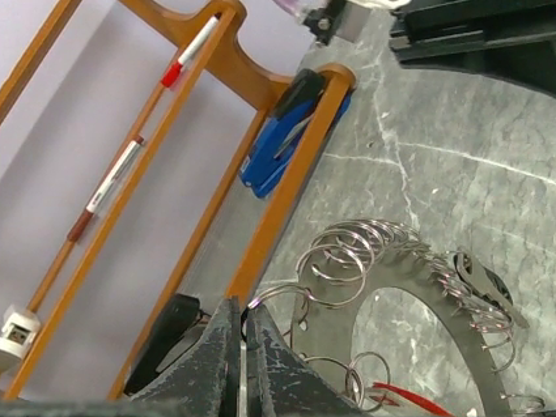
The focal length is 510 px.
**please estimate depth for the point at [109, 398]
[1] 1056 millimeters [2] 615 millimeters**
[2]

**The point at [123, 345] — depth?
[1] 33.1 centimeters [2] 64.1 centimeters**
[2]

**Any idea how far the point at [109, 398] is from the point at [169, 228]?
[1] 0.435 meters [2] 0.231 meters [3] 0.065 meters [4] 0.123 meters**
[2]

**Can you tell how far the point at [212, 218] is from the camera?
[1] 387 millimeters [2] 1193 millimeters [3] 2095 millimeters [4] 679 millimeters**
[4]

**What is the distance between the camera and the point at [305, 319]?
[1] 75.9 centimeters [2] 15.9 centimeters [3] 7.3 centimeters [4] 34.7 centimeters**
[2]

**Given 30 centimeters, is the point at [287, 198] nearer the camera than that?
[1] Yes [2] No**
[2]

